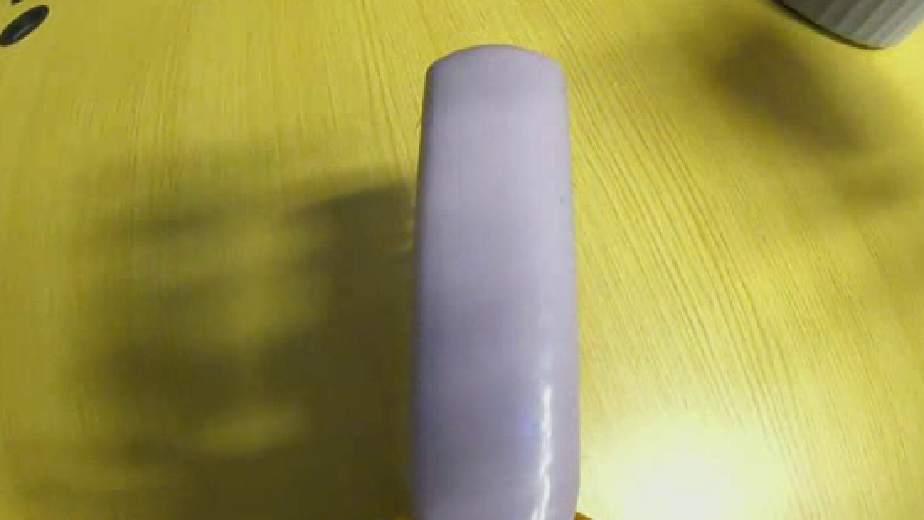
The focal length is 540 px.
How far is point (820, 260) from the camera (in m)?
0.21
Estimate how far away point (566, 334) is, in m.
0.10
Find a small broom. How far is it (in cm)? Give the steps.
Position in the image: (493, 312)
Edges: (411, 456), (578, 456)
Apparent size = 578 - 411 = 167 px
Actual size: about 3.2 cm
Distance = focal length * actual size / apparent size = 540 * 3.2 / 167 = 10.3 cm
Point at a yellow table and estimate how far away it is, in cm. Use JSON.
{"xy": [118, 328], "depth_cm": 17.7}
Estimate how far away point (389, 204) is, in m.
0.20
